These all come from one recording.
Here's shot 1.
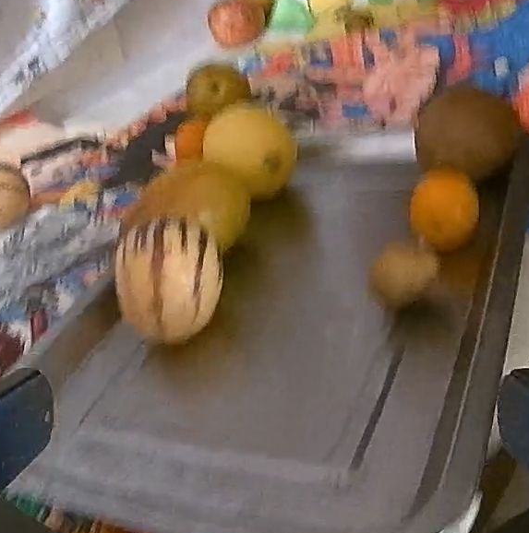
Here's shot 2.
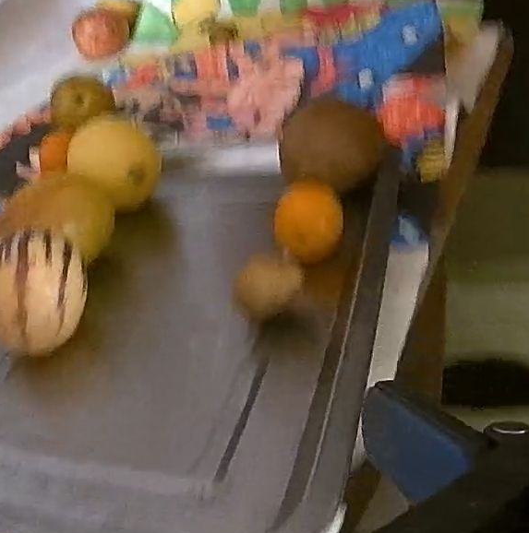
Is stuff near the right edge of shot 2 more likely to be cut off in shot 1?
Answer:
yes
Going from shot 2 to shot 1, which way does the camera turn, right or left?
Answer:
left
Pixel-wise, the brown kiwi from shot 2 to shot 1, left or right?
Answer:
right
